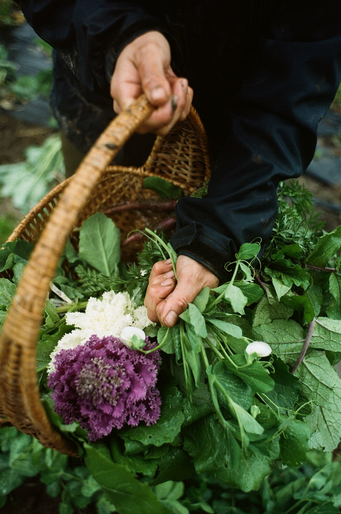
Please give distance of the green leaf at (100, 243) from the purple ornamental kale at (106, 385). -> 0.268 m.
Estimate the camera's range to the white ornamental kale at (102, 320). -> 0.552 m.
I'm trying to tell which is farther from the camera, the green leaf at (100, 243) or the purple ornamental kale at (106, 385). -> The green leaf.
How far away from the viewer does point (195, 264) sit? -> 0.507 m.
